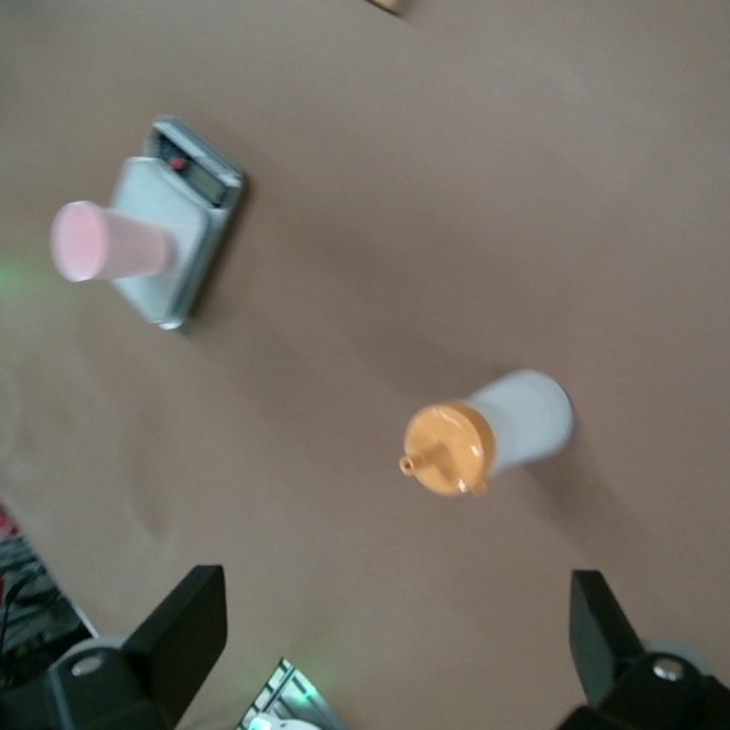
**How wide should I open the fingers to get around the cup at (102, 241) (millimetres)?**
67 mm

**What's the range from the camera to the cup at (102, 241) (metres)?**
0.55 m

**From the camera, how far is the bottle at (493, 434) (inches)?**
14 in

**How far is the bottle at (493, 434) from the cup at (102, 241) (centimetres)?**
43 cm

